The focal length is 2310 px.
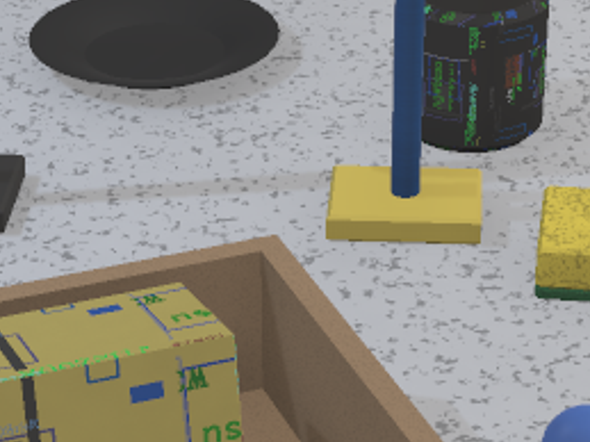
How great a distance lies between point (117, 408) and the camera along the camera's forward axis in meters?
0.924

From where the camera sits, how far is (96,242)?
46.51 inches

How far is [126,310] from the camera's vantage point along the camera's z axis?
966mm

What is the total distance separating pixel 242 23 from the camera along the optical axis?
1397mm

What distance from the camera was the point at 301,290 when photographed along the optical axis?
988 millimetres

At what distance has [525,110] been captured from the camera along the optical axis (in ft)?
4.138

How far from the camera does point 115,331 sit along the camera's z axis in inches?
37.19

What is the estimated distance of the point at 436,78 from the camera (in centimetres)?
124.7
